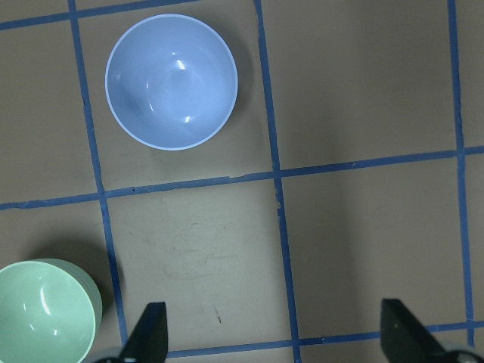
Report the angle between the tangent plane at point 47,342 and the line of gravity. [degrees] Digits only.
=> 42
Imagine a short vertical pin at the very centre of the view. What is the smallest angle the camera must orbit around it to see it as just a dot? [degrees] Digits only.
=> 10
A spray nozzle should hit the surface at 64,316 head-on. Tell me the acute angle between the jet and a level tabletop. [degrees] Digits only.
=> 66
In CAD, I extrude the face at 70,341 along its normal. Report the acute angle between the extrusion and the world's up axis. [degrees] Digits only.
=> 42
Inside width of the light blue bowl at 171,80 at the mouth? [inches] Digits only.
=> 5
